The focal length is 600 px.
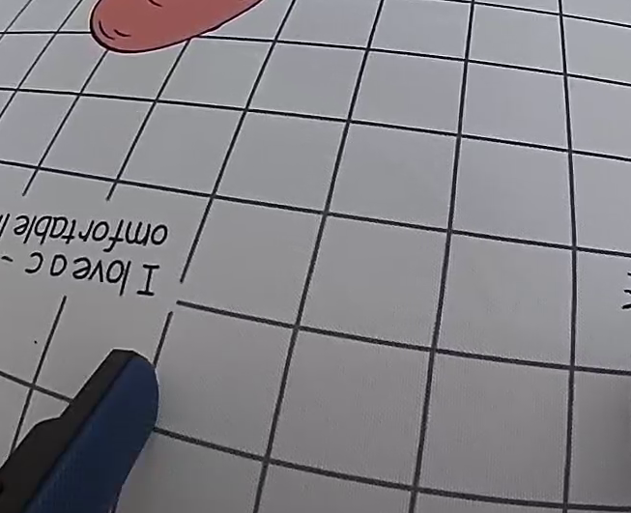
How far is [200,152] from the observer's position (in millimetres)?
162

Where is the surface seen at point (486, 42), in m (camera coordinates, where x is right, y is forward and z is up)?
(0.052, 0.170, 0.066)

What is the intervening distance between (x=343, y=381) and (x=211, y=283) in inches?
1.58

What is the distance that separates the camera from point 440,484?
10.9 cm

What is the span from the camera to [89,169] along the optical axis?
0.543 ft

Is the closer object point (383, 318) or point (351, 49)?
point (383, 318)

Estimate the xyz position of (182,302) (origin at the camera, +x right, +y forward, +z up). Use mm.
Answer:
(-32, 139, -11)

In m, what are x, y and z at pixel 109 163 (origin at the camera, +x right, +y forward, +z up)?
(-0.061, 0.165, 0.026)

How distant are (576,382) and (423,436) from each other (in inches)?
1.35

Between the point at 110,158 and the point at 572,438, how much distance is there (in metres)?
0.142

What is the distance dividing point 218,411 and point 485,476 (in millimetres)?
57

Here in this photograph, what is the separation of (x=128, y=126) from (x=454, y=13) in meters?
0.111

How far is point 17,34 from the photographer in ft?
0.700

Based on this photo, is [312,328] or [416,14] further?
[416,14]

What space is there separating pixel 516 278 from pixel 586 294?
0.055 ft

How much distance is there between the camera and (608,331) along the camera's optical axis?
0.119 m

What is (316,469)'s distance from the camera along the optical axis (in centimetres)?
11.5

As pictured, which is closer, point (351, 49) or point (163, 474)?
point (163, 474)

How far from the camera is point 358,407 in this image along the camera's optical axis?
0.120 meters

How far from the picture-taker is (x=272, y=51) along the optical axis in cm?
18.0

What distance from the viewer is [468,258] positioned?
0.439ft
